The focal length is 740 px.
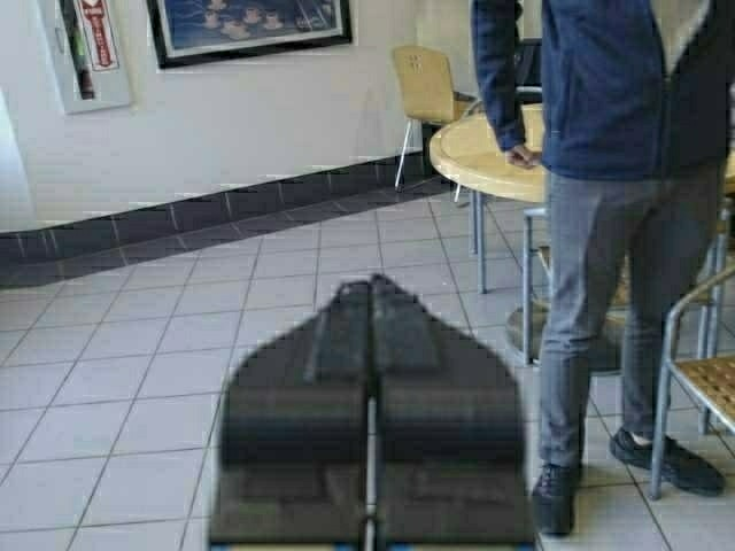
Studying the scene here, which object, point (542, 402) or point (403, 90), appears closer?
point (542, 402)

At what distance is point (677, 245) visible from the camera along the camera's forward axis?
4.570ft

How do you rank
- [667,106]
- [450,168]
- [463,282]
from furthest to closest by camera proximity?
[463,282], [450,168], [667,106]

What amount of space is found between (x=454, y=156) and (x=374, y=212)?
4.750 feet

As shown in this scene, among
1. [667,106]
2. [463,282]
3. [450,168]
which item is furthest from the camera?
[463,282]

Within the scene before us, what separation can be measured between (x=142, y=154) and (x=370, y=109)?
3.493 ft

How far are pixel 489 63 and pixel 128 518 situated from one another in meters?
1.32

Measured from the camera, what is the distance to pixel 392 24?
11.401ft

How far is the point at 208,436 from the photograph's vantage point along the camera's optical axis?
6.599 ft

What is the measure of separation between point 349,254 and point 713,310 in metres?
1.58

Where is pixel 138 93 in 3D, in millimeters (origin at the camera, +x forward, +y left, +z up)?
(3139, 1112, 699)

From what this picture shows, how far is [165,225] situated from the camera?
132.24 inches

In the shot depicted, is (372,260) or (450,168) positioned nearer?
(450,168)

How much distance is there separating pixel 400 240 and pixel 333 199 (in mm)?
649

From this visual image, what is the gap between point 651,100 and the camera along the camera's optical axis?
47.93 inches

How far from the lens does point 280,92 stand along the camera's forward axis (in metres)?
3.37

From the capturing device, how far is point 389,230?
126.76 inches

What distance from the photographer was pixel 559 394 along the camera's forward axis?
155.8 cm

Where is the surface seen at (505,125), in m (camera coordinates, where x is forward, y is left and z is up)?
(1.418, -0.200, 0.253)

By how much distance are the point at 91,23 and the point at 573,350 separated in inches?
96.74

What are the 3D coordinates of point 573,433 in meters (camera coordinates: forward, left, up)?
(1.610, -0.374, -0.381)

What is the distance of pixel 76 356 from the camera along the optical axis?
247.1 cm

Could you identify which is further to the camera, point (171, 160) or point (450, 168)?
point (171, 160)
